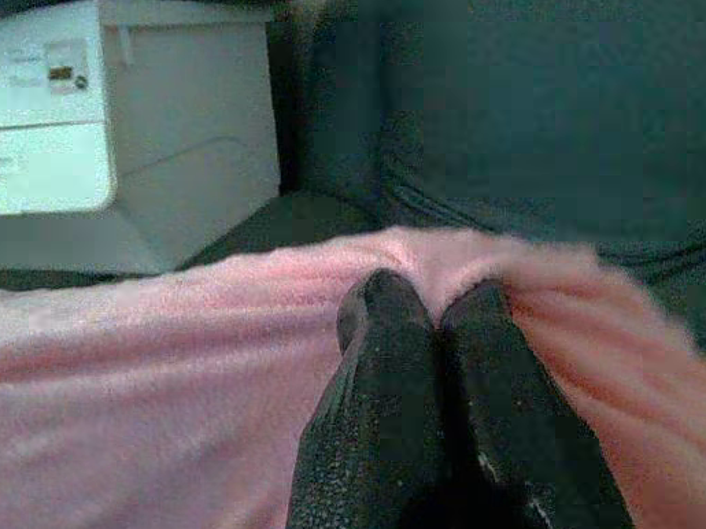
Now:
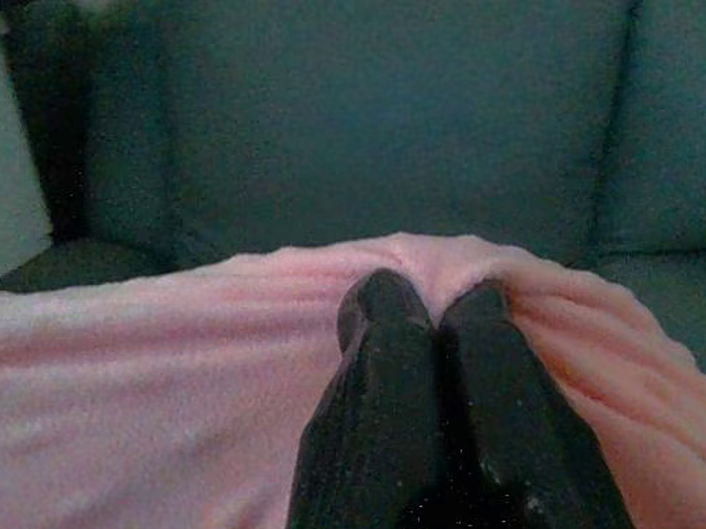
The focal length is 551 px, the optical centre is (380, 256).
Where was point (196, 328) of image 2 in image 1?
moved
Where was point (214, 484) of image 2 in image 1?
moved
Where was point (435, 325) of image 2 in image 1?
on the gripper
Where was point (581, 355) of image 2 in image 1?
moved
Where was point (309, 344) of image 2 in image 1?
moved
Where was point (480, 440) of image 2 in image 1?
on the gripper
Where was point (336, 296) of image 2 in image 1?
moved
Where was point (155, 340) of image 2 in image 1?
moved
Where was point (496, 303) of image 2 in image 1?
on the gripper
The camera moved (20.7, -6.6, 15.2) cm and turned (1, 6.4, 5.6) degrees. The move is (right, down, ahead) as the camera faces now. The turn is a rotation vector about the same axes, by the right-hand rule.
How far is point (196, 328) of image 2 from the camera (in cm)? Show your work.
Match in image 1: it moved, so can't triangulate
Estimated depth ≈ 10.9 cm
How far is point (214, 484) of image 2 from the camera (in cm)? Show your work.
Match in image 1: it moved, so can't triangulate
Estimated depth ≈ 9.4 cm
